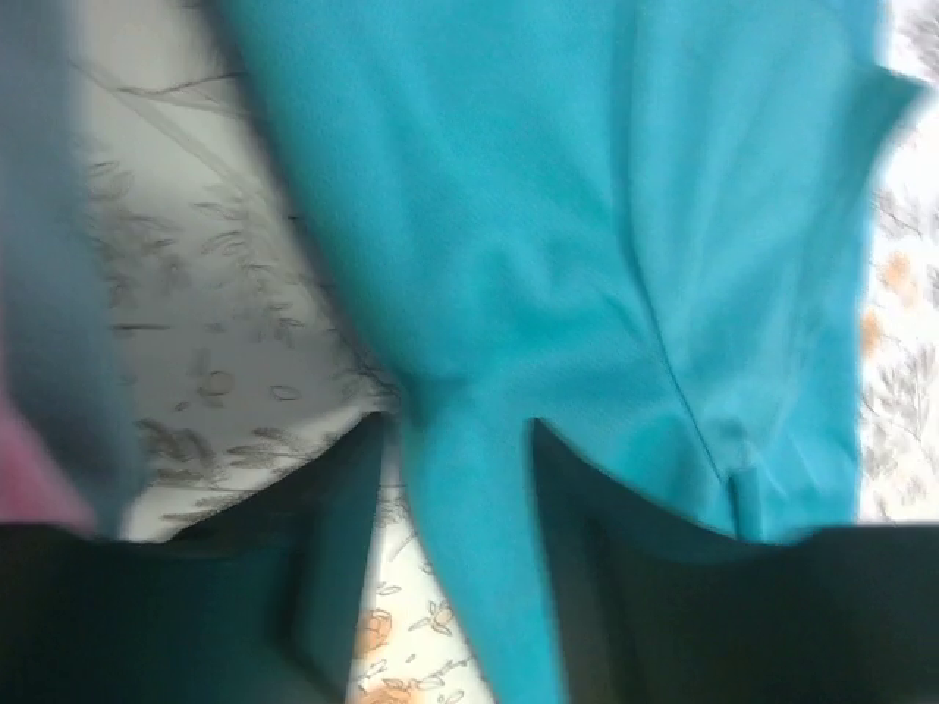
how far left or right do the fingers have to go to be in line with the teal cloth at (581,211)
(A) right 3.7 cm
(B) left 3.7 cm
A
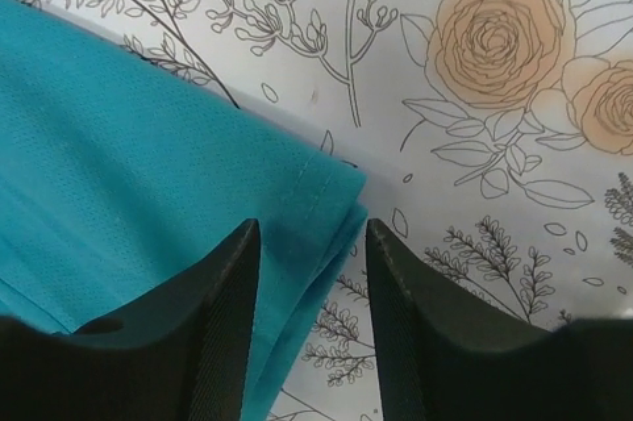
how far left or right do the fingers have to go to be in line with the teal cloth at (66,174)
(A) right 7.9 cm
(B) left 7.9 cm
B
